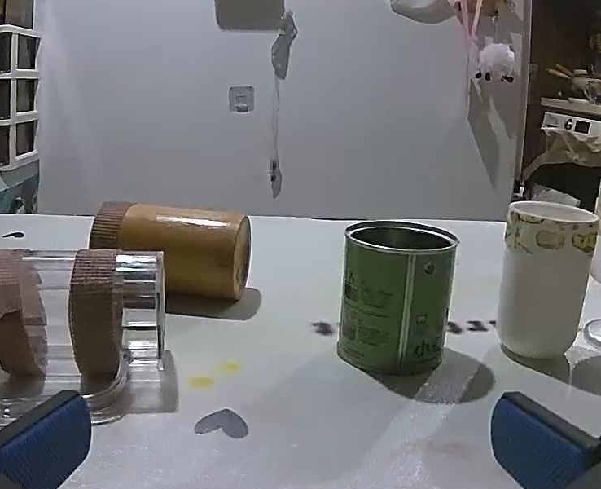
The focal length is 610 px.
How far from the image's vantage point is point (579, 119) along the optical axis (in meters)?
2.930

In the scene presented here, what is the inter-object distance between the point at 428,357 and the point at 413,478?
0.390 ft

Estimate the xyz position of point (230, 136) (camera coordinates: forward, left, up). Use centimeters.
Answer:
(134.1, 15.7, 24.1)

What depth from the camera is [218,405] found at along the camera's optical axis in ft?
1.092

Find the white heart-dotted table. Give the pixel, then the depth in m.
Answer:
[334,460], 0.288 m

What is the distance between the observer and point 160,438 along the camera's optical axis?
29.8 centimetres

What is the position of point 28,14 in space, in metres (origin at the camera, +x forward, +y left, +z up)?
(1.171, 0.591, 0.506)

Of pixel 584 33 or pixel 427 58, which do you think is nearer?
pixel 427 58

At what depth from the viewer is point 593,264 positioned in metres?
0.420

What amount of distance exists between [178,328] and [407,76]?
1.053 m

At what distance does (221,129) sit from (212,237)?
0.913 metres

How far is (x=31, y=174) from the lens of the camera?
125.2 cm

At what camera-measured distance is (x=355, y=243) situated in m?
0.373

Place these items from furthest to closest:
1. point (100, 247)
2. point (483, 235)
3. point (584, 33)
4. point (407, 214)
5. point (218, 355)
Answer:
point (584, 33)
point (407, 214)
point (483, 235)
point (100, 247)
point (218, 355)

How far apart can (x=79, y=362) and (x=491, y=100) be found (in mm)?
1246

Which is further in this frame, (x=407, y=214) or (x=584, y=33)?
(x=584, y=33)

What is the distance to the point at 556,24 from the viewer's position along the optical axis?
333.1cm

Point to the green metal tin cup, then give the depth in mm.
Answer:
[401,298], 364 mm

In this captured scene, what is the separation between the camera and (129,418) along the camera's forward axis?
314 mm

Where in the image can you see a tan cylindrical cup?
(175, 249)
